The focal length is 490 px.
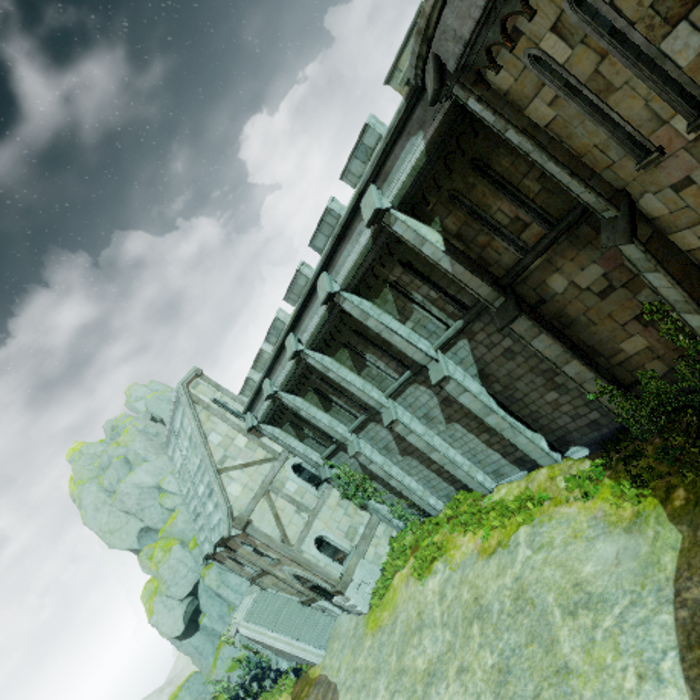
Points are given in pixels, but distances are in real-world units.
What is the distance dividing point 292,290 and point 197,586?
78.8 feet

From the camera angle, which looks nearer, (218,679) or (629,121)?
(629,121)

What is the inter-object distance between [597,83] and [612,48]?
21.9 inches

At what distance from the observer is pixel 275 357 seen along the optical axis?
2007 cm

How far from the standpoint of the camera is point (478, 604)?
14231mm

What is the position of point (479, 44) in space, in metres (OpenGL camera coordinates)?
(2.08, 4.79, -7.87)

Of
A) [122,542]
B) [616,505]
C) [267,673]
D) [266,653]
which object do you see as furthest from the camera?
[122,542]

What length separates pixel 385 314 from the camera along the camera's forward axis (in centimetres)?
1576

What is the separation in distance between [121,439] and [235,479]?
20.2 m

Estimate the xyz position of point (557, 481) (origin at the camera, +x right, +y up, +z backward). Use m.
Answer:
(6.66, -4.23, -14.87)

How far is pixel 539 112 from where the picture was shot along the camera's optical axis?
8393mm

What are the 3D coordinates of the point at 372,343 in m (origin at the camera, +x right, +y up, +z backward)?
(0.85, 0.17, -17.23)

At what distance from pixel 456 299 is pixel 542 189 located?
4219 millimetres

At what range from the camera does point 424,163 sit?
38.3ft

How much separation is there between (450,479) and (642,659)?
11.6 metres

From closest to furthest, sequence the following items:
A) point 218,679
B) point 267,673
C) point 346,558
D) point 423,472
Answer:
point 423,472 < point 346,558 < point 267,673 < point 218,679

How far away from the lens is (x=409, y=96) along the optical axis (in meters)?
10.8

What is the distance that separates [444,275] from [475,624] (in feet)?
33.9

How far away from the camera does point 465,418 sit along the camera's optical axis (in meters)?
17.2

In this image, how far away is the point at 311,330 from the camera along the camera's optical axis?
17.7m

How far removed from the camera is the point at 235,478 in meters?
23.3

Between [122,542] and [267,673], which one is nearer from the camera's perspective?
[267,673]

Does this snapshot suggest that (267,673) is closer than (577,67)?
No
